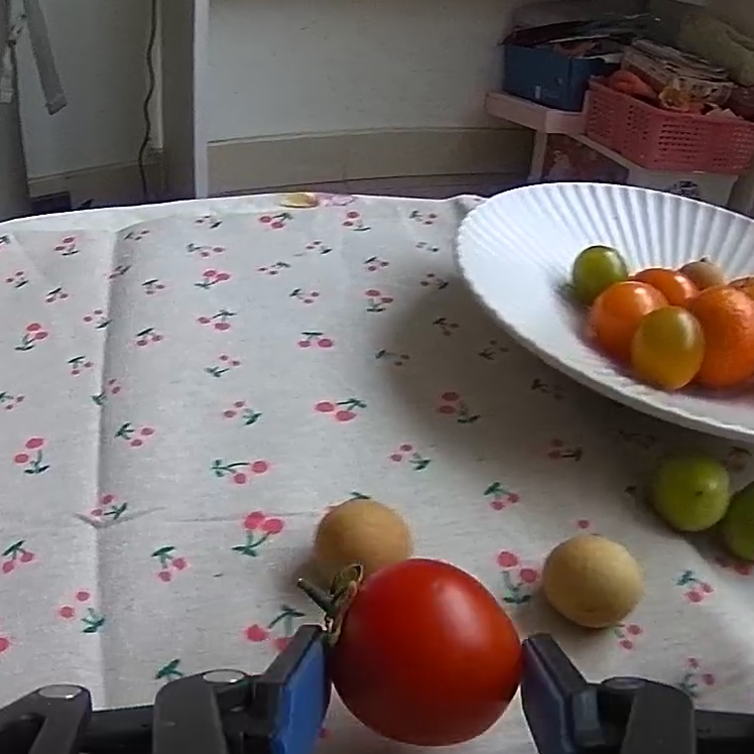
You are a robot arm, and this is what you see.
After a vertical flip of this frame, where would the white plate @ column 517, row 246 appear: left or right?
right
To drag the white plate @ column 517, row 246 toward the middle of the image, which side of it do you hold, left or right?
left
